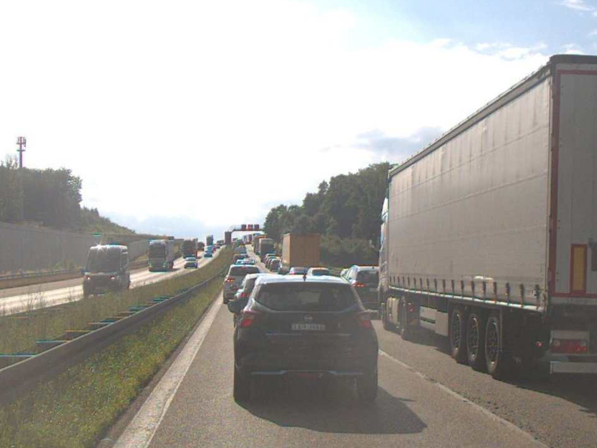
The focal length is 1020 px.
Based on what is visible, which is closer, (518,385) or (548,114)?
(548,114)

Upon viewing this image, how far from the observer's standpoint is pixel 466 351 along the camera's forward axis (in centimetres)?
1739

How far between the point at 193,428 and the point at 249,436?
0.77m

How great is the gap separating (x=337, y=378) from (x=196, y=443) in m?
3.01

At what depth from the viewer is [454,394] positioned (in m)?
12.8

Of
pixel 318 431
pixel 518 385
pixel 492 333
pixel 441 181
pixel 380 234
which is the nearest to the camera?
pixel 318 431

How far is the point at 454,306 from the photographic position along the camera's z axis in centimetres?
1845

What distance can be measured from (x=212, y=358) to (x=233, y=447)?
352 inches

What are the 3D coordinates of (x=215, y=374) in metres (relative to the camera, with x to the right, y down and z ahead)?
(-1.24, 2.15, 15.09)

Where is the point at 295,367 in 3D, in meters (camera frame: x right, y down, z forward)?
(-0.04, 1.57, 11.61)

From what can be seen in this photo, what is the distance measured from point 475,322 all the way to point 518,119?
386cm

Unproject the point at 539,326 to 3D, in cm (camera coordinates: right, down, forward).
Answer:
(347, 141, 1467)

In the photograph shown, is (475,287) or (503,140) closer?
(503,140)

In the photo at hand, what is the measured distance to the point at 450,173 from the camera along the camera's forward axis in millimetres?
18567

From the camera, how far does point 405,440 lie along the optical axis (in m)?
9.35

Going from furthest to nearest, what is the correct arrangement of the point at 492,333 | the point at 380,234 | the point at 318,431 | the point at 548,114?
the point at 380,234 → the point at 492,333 → the point at 548,114 → the point at 318,431

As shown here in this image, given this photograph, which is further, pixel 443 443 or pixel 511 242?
pixel 511 242

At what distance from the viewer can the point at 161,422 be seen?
1023 cm

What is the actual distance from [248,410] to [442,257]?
28.1 feet

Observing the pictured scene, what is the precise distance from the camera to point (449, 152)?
1875 centimetres

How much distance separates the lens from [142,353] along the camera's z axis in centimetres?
1585

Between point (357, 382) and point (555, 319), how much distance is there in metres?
3.53

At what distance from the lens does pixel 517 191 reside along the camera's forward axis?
46.1 ft
